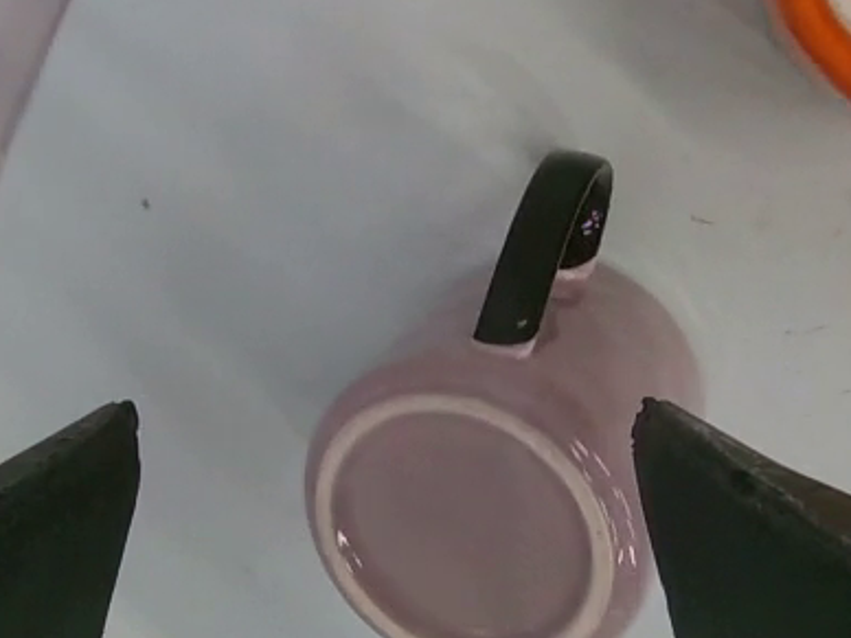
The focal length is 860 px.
Cropping away the lower part of the picture bit by bit, which of the black handle or the purple mug is the last to remain?
Answer:
the black handle
If a banner gradually covered the image from the top down, which of the black handle or the purple mug would be hidden first?
Answer:
the black handle
